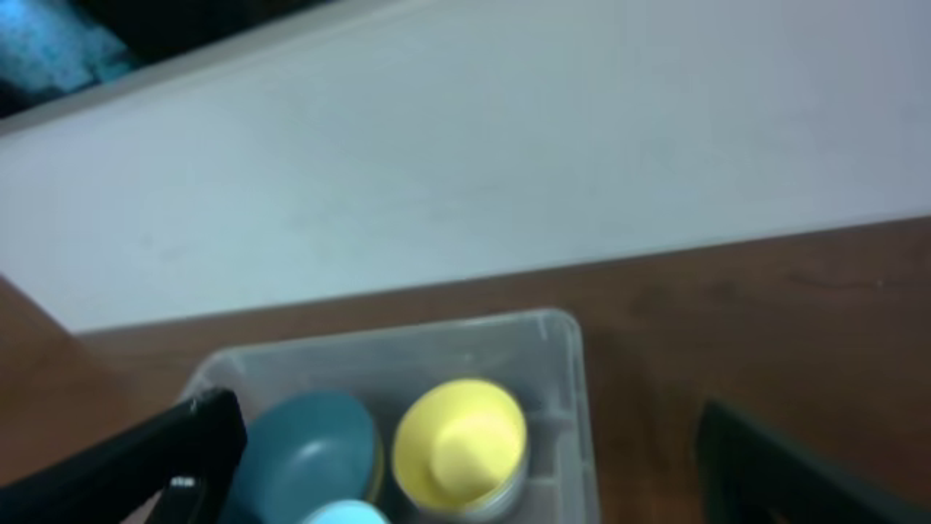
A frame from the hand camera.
### To aim straight at the yellow bowl located at column 460, row 438, how far up or down in the gripper frame should the gripper travel? Measure in cm.
Approximately 27.3cm down.

### How much does the wrist need to advance for the fingertips to be even with the container located at column 515, row 348? Measure in cm.
28.1cm ahead.

### Does reaching the container located at column 515, row 348 mean moving the hand left or right?
Right, as far as I can tell.

### Tell me how far into the scene the yellow bowl located at column 460, row 438 sits, measured from the camera. Measure in cm.
Roughly 45.3cm.

